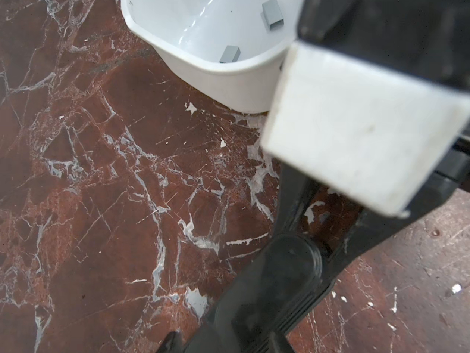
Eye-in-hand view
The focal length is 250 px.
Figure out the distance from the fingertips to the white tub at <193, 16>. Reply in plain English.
Distance is 27.4 cm.
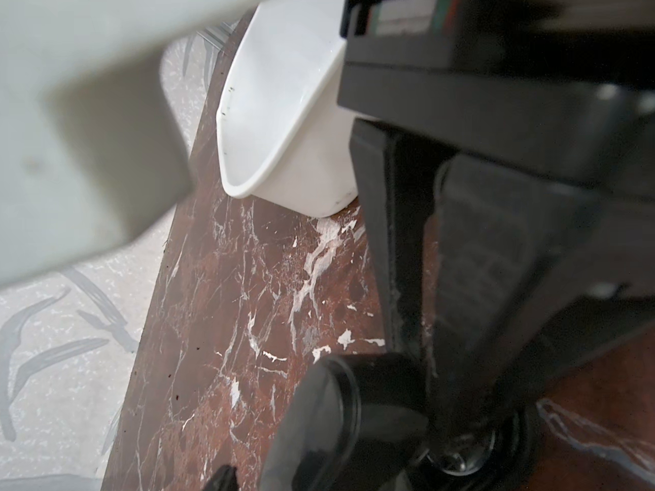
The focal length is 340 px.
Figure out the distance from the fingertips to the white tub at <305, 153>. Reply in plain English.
Distance is 13.7 cm.
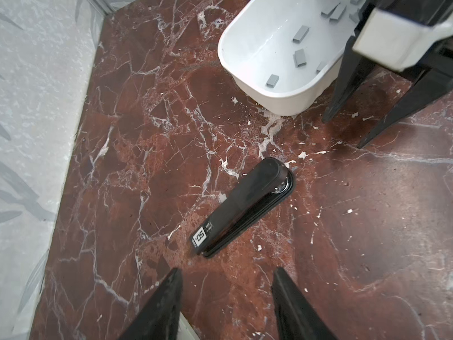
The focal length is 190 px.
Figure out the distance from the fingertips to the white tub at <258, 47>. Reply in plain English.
Distance is 34.1 cm.
